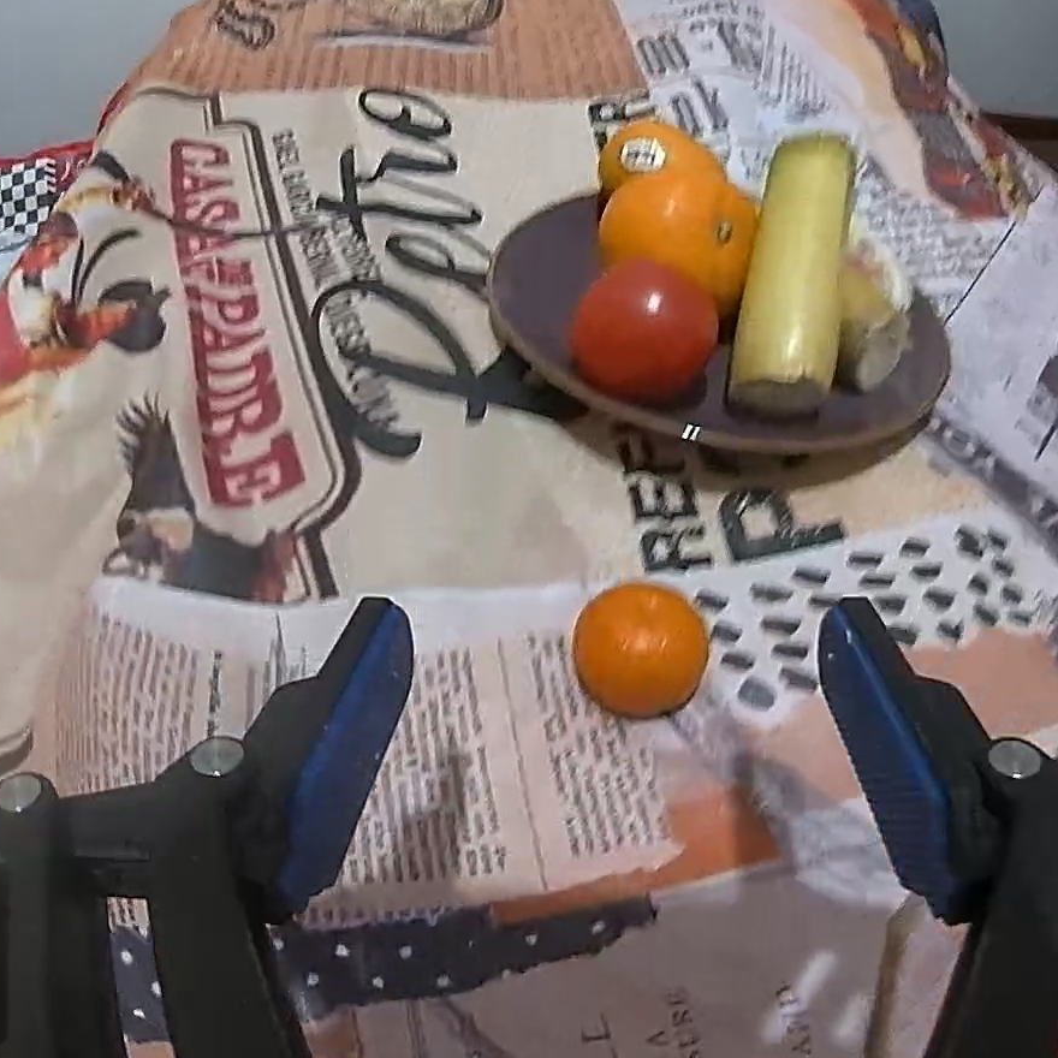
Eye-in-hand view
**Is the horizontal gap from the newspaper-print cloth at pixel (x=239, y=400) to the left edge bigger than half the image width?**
no

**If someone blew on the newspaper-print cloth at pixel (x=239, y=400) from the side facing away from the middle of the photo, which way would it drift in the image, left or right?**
right

